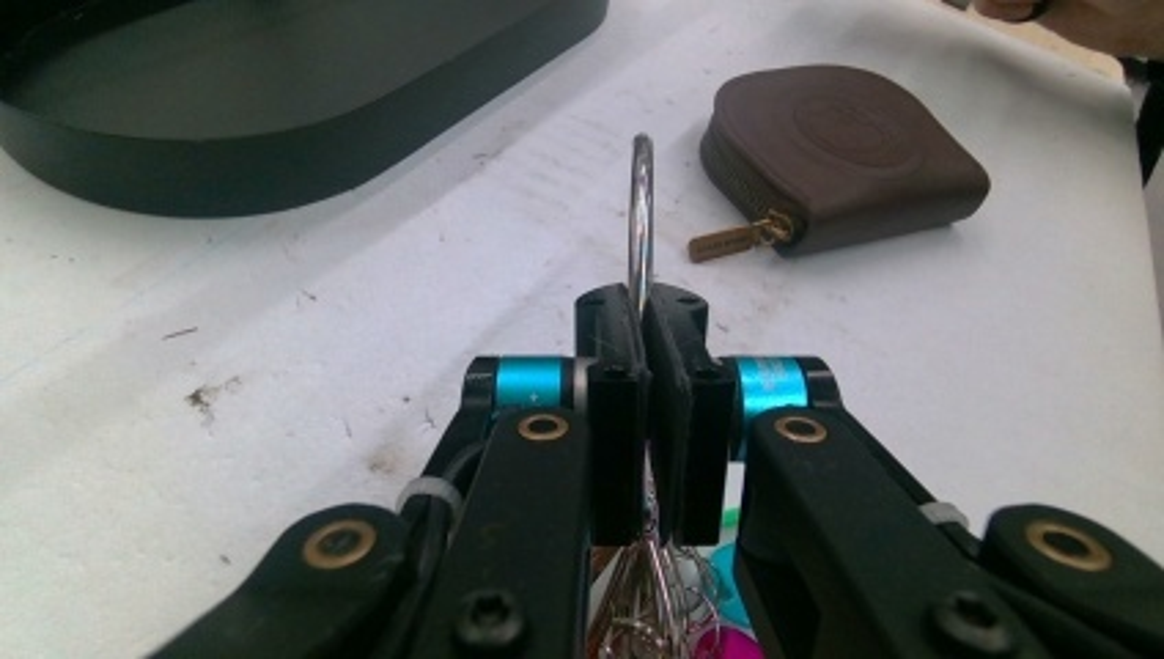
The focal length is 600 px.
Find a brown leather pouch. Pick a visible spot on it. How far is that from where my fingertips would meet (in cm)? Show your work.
Where the fingertips would meet: pixel (636, 362), depth ≈ 11.2 cm
Brown leather pouch: pixel (835, 160), depth ≈ 22.4 cm
Forward = object depth − fingertip depth = 22.4 − 11.2 = 11.2 cm
Right of the fingertips ≈ 8.6 cm
Down from the fingertips ≈ -7.0 cm
Straight-line distance = √(forward² + right² + down²) = √(11.2² + 8.6² + (-7.0)²) = 15.8 cm
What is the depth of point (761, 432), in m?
0.074
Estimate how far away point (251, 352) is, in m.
0.162
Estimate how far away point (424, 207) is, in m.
0.209
